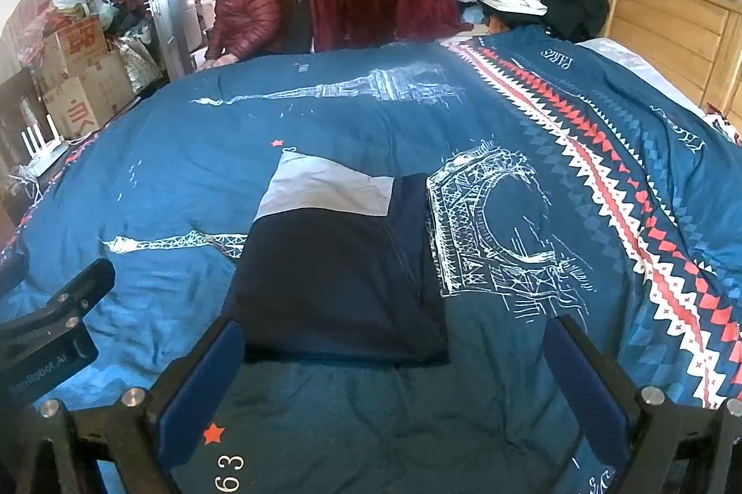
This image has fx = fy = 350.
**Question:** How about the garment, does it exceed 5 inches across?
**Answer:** yes

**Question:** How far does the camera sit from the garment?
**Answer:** 15.7 inches

